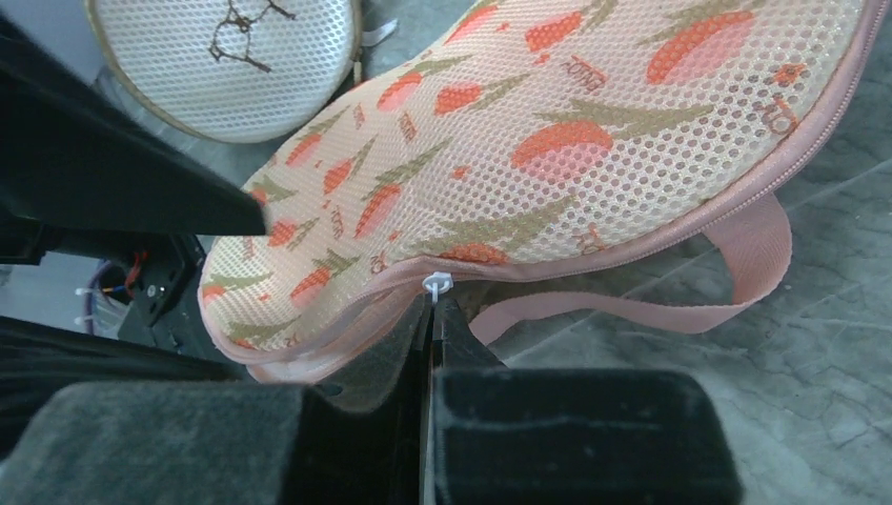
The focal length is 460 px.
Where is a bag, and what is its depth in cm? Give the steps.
Location: (234, 65)
Edges: (114, 71), (348, 71)
Span in the image = 348 - 114 = 234 px
Actual span ≈ 14.6 cm
Depth = focal length × actual span / span in the image = 460 × 14.6 / 234 = 28.7 cm
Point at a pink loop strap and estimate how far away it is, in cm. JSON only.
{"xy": [753, 262], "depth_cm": 16.2}
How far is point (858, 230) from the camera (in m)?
0.16
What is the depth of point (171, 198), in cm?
14.3
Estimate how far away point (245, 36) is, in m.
0.29
